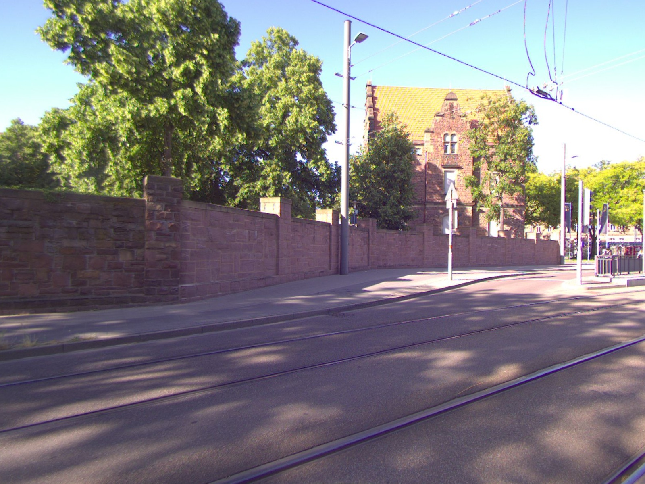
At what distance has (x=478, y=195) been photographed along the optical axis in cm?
3955

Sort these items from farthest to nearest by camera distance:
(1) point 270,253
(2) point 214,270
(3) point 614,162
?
(3) point 614,162
(1) point 270,253
(2) point 214,270

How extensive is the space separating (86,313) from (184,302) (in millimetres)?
1901

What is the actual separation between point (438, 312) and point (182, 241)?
20.1 ft

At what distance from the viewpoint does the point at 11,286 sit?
795cm

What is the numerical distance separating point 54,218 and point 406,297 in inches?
335

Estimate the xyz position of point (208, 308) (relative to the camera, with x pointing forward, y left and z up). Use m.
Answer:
(8.38, 2.35, -1.32)

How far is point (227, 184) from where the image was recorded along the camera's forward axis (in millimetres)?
38641

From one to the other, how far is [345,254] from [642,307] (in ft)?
37.2

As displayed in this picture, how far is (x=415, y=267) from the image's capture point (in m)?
21.7

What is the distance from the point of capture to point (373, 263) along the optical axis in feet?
70.2

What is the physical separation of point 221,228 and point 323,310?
365cm

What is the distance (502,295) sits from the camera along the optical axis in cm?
1182

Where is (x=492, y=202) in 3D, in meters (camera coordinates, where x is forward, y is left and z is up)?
(38.56, -16.91, 3.79)

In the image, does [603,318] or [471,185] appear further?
[471,185]

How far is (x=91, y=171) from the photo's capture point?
15445 millimetres

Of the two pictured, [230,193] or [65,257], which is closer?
[65,257]

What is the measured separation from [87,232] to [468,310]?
8.46 metres

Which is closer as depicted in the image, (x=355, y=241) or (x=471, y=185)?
(x=355, y=241)

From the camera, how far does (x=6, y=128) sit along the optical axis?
63.0 metres

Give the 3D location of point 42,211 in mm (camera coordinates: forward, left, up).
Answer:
(8188, 5477, 570)

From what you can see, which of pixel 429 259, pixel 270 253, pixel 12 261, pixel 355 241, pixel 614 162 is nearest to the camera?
pixel 12 261

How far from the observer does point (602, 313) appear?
880 cm
